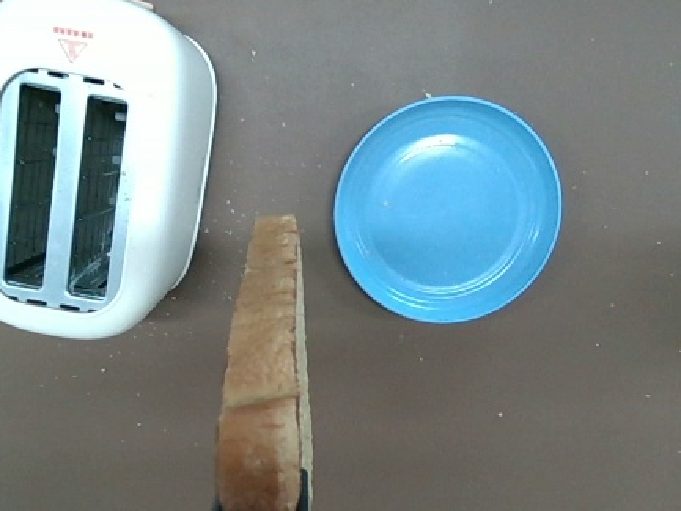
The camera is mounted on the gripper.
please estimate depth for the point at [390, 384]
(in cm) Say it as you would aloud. fifty-nine centimetres
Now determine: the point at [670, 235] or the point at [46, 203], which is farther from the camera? the point at [670, 235]
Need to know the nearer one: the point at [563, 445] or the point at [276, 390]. the point at [276, 390]
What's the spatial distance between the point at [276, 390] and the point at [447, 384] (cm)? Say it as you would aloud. forty-eight centimetres
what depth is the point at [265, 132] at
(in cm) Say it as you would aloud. fifty-three centimetres
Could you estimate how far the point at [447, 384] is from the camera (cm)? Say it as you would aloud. fifty-nine centimetres
